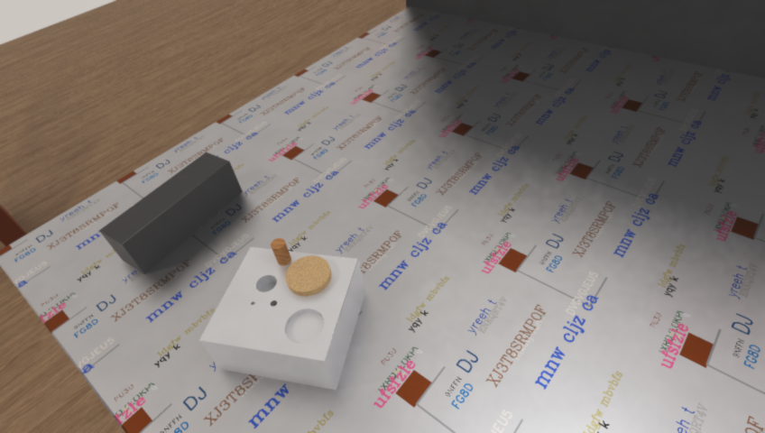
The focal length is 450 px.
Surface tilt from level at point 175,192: 0°
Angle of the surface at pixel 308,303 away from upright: 90°
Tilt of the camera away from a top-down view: 45°
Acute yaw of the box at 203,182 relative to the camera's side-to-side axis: 57°
